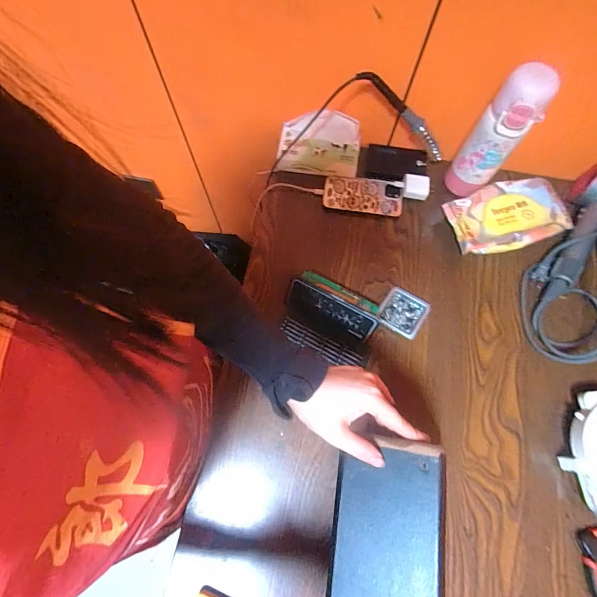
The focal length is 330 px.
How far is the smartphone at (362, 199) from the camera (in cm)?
60.3
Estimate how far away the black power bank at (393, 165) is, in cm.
61.2
